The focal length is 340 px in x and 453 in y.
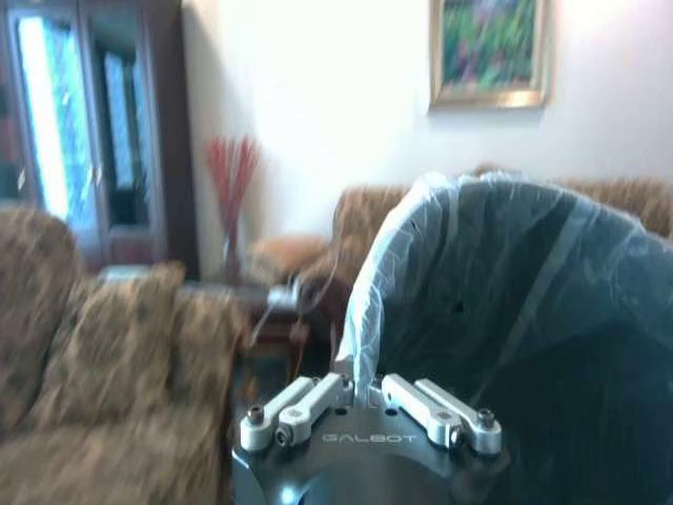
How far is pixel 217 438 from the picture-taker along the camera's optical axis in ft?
3.590

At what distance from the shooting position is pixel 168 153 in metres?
2.286

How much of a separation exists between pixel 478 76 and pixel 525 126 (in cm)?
40.4

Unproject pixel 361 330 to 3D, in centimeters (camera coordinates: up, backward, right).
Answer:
(-2.9, -17.8, 0.9)

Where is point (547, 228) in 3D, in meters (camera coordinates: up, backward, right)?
(0.014, -0.225, 0.134)

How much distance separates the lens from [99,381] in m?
1.061

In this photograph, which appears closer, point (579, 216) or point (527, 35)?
point (579, 216)

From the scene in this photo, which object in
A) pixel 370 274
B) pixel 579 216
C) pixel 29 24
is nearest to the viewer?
pixel 370 274

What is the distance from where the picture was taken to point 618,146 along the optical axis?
2245mm

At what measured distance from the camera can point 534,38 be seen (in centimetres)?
224.7

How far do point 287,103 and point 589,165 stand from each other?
2091 millimetres

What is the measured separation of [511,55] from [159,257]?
2527mm

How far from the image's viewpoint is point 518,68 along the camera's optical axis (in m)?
2.282

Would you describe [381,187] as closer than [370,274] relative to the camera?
No

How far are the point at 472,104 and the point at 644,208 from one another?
3.588 ft

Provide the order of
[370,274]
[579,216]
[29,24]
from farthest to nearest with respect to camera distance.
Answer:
[29,24] > [579,216] > [370,274]

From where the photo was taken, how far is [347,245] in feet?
5.914

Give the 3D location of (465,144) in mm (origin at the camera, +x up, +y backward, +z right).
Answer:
(582, -2364, 843)

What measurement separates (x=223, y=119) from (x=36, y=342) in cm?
173.8

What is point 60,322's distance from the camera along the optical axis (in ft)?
3.870

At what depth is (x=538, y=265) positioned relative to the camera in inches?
9.12

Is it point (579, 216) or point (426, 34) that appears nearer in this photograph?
point (579, 216)

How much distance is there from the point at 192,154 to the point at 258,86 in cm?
62.8
